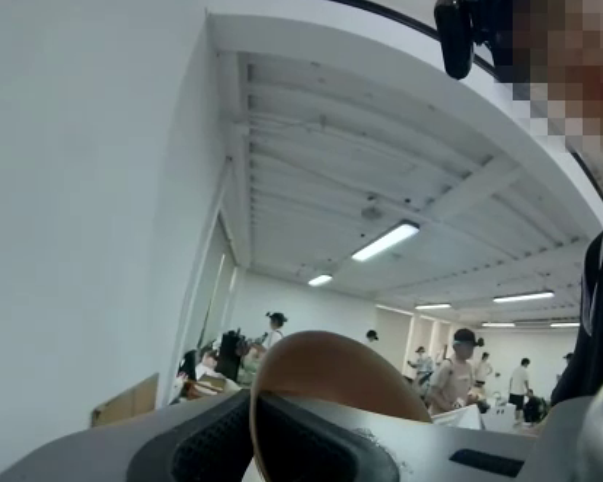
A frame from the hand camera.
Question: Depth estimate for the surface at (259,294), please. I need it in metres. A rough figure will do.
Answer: 4.98 metres, roughly.

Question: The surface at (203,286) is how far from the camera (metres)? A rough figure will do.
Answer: Roughly 2.58 metres.

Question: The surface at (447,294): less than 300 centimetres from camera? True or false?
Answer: false

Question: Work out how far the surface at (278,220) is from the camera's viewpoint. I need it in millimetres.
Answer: It's roughly 3235 millimetres from the lens.

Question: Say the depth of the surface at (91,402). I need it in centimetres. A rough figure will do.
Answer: Around 39 centimetres.

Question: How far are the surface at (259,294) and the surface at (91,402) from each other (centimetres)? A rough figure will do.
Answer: Around 465 centimetres, point to point.

